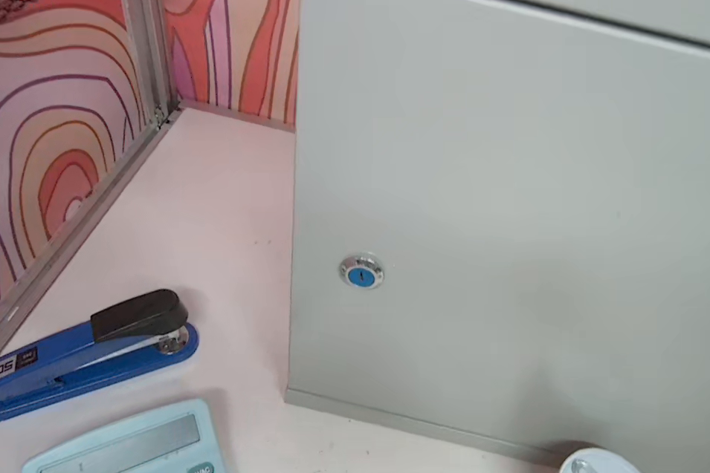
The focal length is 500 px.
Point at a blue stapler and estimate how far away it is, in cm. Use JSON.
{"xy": [136, 338], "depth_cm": 38.9}
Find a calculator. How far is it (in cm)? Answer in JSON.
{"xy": [151, 459], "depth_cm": 34.3}
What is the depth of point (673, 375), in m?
0.311
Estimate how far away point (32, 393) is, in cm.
38.0
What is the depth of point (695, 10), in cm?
17.1
